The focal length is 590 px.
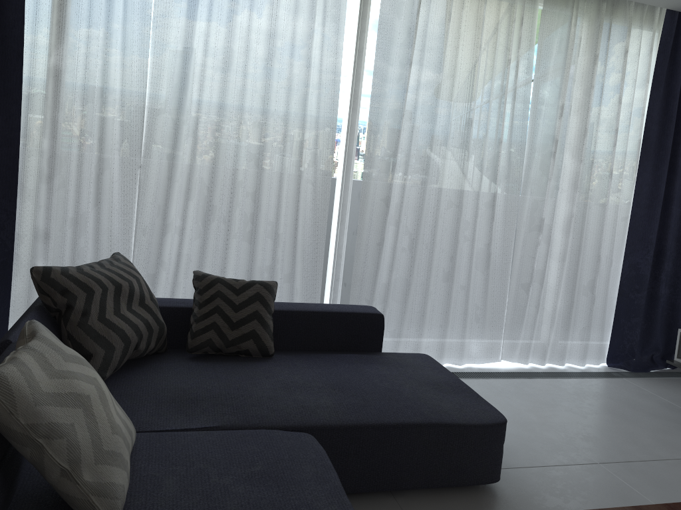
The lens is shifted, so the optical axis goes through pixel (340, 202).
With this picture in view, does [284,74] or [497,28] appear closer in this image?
[284,74]

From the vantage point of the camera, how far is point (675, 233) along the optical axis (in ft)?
14.1

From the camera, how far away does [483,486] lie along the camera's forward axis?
7.86 ft

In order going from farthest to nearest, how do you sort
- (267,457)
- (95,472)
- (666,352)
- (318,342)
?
(666,352) → (318,342) → (267,457) → (95,472)

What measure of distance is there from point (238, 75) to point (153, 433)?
2111 millimetres

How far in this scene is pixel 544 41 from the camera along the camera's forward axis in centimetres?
387

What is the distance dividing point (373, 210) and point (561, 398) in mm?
1587

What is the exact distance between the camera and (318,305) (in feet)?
10.0

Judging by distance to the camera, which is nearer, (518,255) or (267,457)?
(267,457)

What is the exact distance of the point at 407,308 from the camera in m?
3.73

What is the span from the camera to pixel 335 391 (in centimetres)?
239

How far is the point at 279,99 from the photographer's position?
3500 millimetres

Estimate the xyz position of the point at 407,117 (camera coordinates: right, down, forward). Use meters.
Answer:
(0.42, -0.53, 3.67)

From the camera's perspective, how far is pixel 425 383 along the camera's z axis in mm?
2627

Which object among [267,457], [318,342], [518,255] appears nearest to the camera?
[267,457]

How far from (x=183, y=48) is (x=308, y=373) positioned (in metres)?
1.89

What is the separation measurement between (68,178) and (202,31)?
3.62 ft

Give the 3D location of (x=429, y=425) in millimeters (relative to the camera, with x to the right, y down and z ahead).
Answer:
(338, 850, 2238)

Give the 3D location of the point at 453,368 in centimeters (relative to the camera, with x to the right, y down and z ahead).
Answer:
(74, 109, 384)

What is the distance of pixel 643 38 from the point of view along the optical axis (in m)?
4.11

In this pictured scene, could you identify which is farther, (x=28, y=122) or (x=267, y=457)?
(x=28, y=122)

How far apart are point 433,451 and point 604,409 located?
1.65 m

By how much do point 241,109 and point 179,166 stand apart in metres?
0.48
